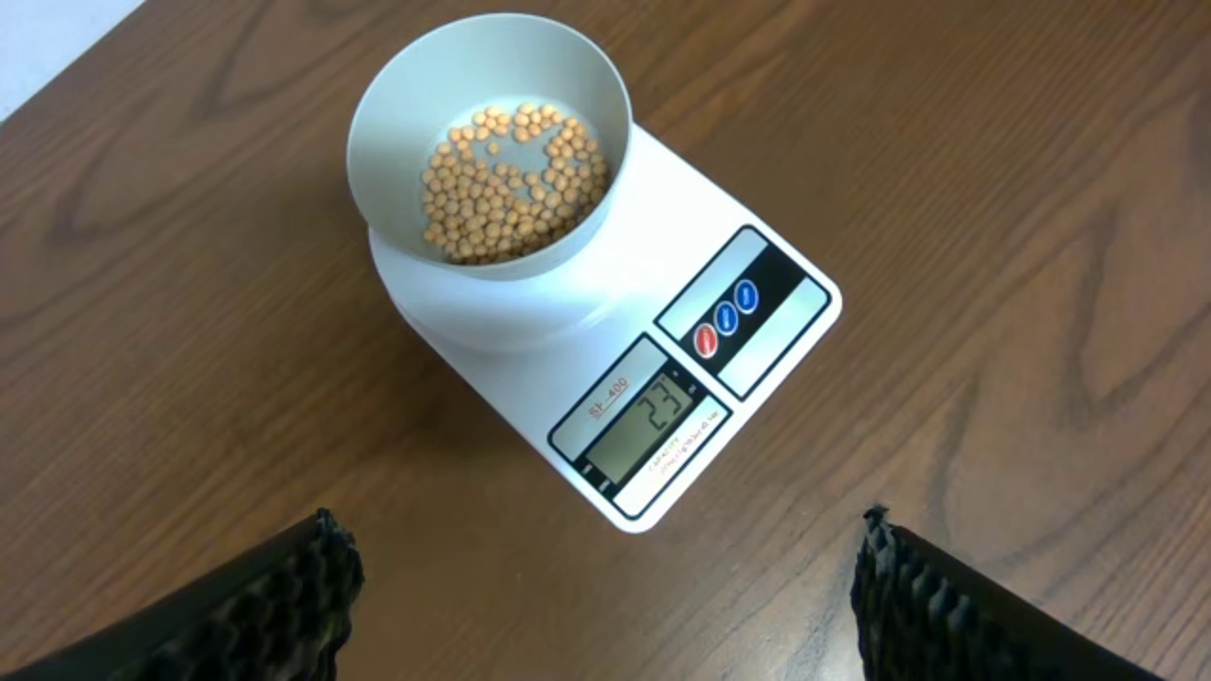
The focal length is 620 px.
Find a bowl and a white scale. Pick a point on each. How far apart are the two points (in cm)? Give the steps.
Bowl: at (498, 59), depth ~ 28.2 cm
White scale: at (629, 350), depth ~ 28.6 cm
Offset in the image plane ~ 14.7 cm
Depth offset = 28.6 - 28.2 = 0.4 cm
Straight-line distance = sqrt(offset in the image plane**2 + depth offset**2) = sqrt(14.7**2 + 0.4**2) = 14.7 cm
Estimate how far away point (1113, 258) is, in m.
0.297
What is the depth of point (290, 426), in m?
0.315
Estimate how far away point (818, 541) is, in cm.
27.7
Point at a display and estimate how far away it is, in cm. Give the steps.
Position in the image: (646, 422)
Opposite edges: (600, 471), (677, 387)
Size in the image = sqrt((677 - 600)**2 + (471 - 387)**2) = 114 px
Physical size ~ 5.1 cm
Distance from the camera = focal length * physical size / size in the image = 620 * 5.1 / 114 = 27.7 cm
